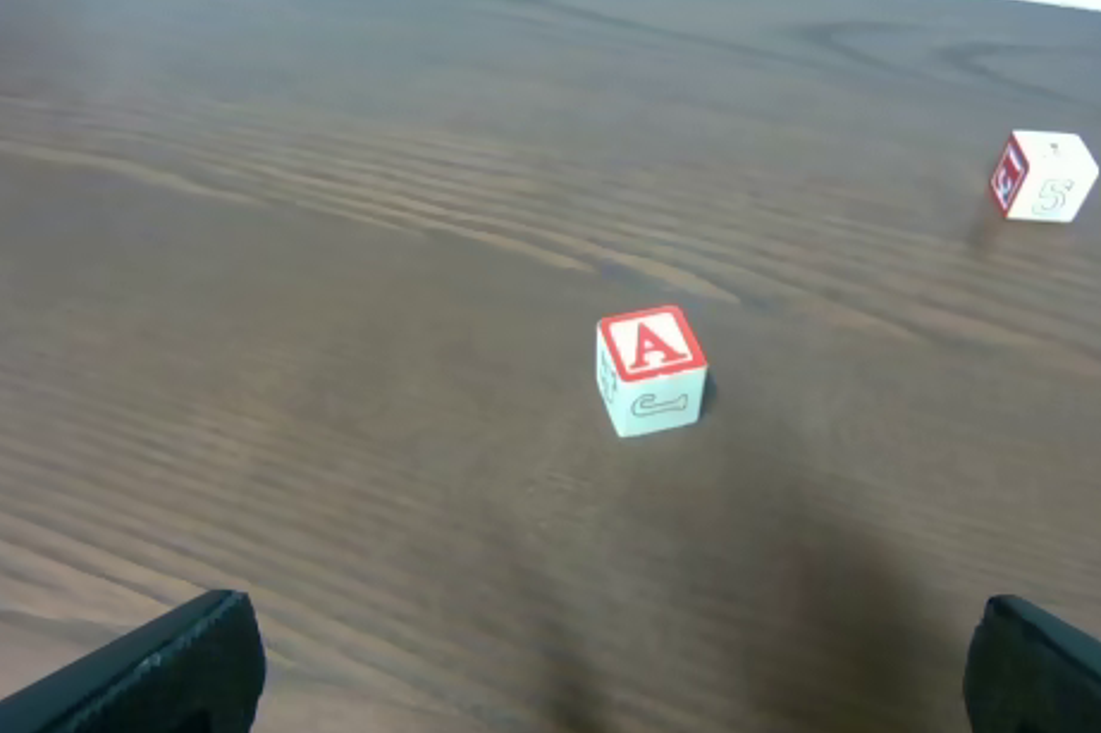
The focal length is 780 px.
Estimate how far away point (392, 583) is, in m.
0.23
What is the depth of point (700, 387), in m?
0.26
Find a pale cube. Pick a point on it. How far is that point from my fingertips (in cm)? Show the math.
Where the fingertips would meet: at (600, 636), depth ≈ 9.5 cm
Pale cube: at (1044, 175), depth ≈ 33.6 cm
Ahead = object depth - fingertip depth = 33.6 - 9.5 = 24.1 cm
Right of the fingertips ≈ 19.1 cm
Down from the fingertips ≈ -11.5 cm
Total distance = sqrt(ahead^2 + right^2 + down^2) = sqrt(24.1^2 + 19.1^2 + (-11.5)^2) = 32.8 cm
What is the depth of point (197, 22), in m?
0.47
